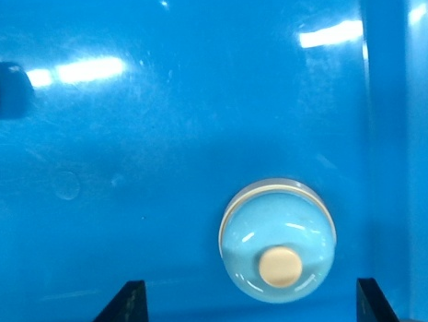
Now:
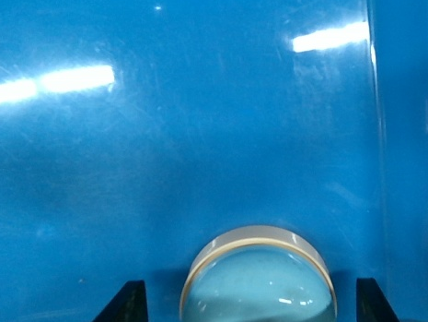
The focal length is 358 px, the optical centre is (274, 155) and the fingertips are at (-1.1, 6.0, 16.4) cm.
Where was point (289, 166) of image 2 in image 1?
[301, 134]
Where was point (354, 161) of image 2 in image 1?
[350, 131]
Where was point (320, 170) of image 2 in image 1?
[324, 138]
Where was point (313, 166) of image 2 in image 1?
[318, 134]
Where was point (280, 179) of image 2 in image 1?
[294, 143]
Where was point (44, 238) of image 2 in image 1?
[118, 185]
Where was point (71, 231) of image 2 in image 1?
[137, 180]
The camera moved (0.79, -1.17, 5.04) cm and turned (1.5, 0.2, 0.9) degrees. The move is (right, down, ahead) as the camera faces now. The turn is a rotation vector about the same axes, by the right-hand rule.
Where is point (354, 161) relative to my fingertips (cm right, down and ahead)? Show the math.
Same point in image 1: (350, 131)
Lens distortion: small
With the camera's turn undone = (350, 131) rotated by (-1.5, -0.2, -0.9) degrees = (348, 139)
Shift in y = 139 - 161 = -22 px
Pixels from centre = 139 - 155 = -16 px
Depth = (focal length * move down - pixels from centre * move ahead) / shift = (358 * (-1.17) - (-16) * 5.04) / (-22) = (-418.86 - (-80.64)) / (-22) = -338.22 / (-22) = 15.4 cm
Right of the camera = (x - centre x) * depth / focal length = (354 - 274) * 15.4 / 358 = 3.4 cm
Down from the camera = (y - centre y) * depth / focal length = (161 - 155) * 15.4 / 358 = 0.3 cm
From the fingertips = (right, down, depth) - fingertips = (3.4, 0.3, 15.4) - (-1.1, 6.0, 16.4) = (4.5, -5.7, -1.0) cm
Would closing now pinch that exact spot? no
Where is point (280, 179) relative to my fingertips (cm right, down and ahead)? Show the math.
Same point in image 1: (294, 143)
Lens distortion: small
With the camera's turn undone = (294, 143) rotated by (-1.5, -0.2, -0.9) degrees = (293, 152)
Shift in y = 152 - 179 = -27 px
Pixels from centre = 152 - 155 = -3 px
Depth = (focal length * move down - pixels from centre * move ahead) / shift = (358 * (-1.17) - (-3) * 5.04) / (-27) = (-418.86 - (-15.12)) / (-27) = -403.74 / (-27) = 15.0 cm
Right of the camera = (x - centre x) * depth / focal length = (280 - 274) * 15.0 / 358 = 0.3 cm
Down from the camera = (y - centre y) * depth / focal length = (179 - 155) * 15.0 / 358 = 1.0 cm
From the fingertips = (right, down, depth) - fingertips = (0.3, 1.0, 15.0) - (-1.1, 6.0, 16.4) = (1.4, -5.0, -1.4) cm
Would closing now pinch that exact spot? no
